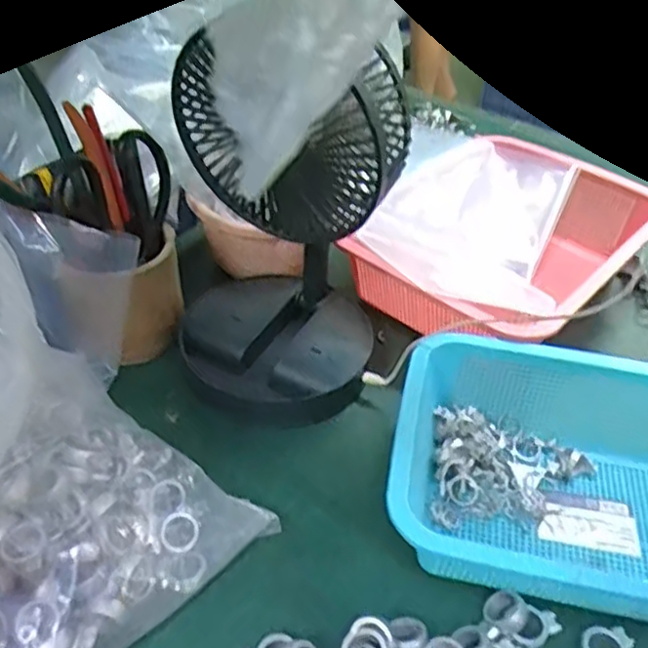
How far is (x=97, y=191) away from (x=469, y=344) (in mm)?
294

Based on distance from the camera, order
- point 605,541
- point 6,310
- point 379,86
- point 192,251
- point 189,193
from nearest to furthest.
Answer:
point 6,310, point 379,86, point 605,541, point 189,193, point 192,251

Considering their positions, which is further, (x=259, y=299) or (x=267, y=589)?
(x=259, y=299)

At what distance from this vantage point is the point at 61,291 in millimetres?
506

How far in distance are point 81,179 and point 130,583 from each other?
27.2cm

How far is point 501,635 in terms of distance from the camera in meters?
0.414

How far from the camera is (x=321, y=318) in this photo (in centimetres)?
59.7

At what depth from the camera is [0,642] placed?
38.4 cm

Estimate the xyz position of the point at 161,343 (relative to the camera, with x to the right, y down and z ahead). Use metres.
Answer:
(-0.132, 0.015, 0.564)

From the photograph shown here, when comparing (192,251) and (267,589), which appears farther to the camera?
(192,251)

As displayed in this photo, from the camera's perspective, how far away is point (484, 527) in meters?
0.478

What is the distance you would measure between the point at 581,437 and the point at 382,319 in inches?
7.96

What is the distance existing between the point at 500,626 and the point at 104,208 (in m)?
0.390

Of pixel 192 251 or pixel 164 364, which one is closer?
pixel 164 364

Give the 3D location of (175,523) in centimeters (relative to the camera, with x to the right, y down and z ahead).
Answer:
(-9.8, 13.1, 45.4)

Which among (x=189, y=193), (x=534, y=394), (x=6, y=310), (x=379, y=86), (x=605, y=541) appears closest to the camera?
(x=6, y=310)

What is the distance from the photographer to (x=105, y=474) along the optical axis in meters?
0.439

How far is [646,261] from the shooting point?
0.715m

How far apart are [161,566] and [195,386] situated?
166 mm

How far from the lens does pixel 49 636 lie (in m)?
0.378

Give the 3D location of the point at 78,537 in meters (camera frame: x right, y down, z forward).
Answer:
(-0.149, 0.130, 0.422)

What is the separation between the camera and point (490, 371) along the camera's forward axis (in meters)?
0.528

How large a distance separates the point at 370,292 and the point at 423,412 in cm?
18.0
